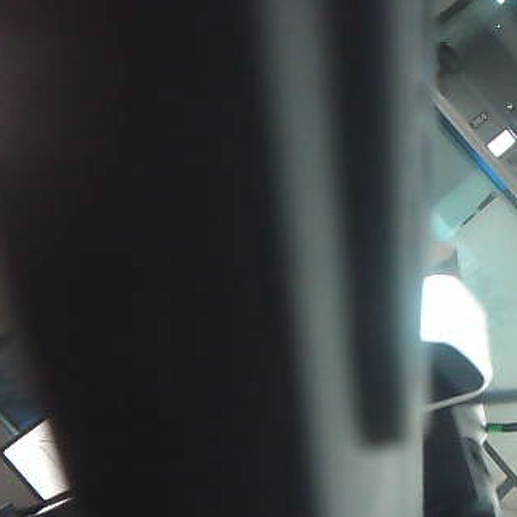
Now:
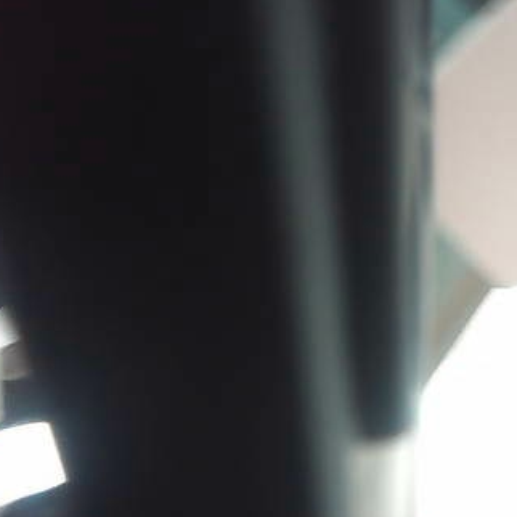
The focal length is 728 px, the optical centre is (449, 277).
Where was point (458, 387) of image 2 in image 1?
out of view
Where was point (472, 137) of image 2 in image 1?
out of view
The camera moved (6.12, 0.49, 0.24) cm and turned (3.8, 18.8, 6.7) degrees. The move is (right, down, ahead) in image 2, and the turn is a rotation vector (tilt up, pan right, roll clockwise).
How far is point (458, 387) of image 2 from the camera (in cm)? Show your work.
Match in image 1: out of view, so can't triangulate
Estimated depth ~ 103.3 cm
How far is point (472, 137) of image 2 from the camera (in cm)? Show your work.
Match in image 1: out of view, so can't triangulate
Estimated depth ~ 90.4 cm
